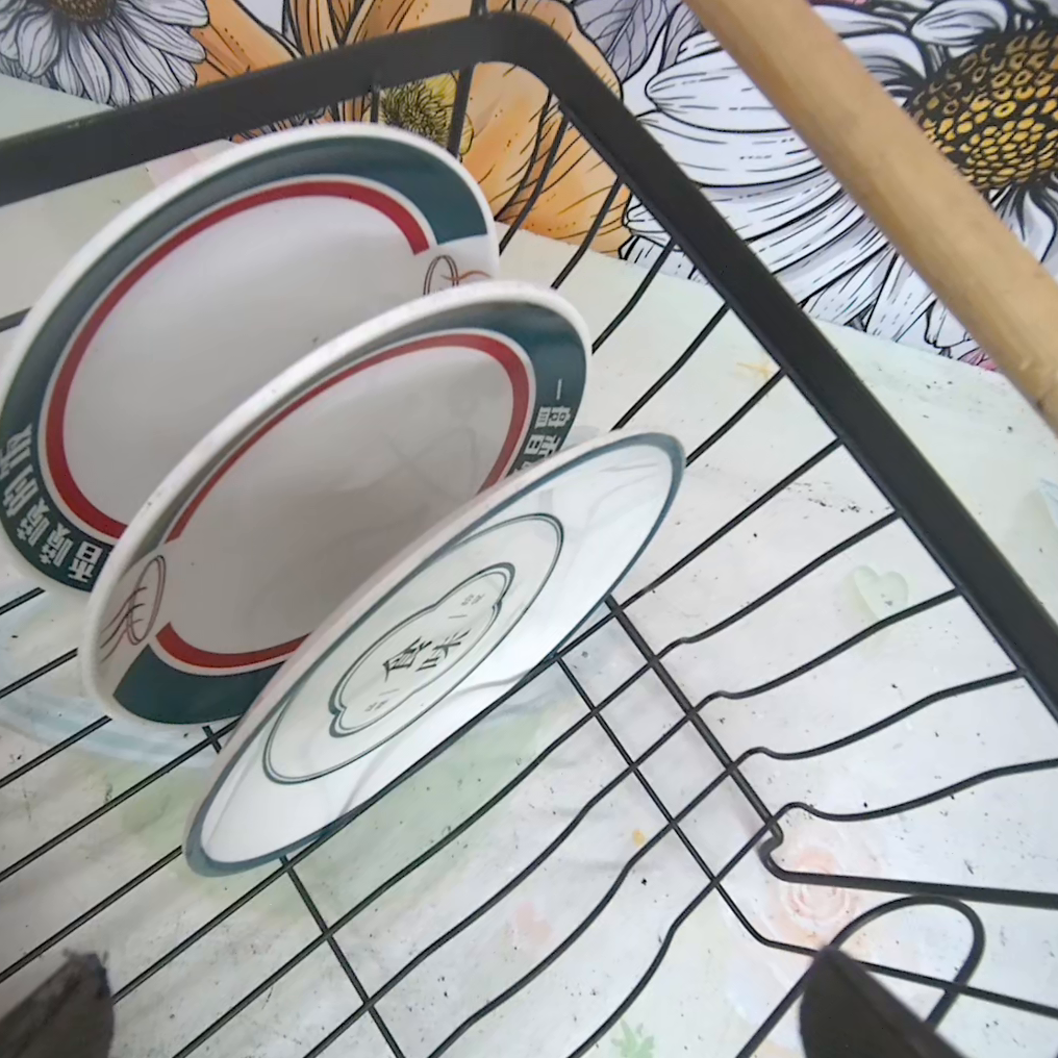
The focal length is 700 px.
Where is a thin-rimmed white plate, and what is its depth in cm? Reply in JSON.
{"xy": [469, 609], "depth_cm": 21.5}
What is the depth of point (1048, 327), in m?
0.163
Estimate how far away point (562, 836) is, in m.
0.294
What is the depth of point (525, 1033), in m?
0.271
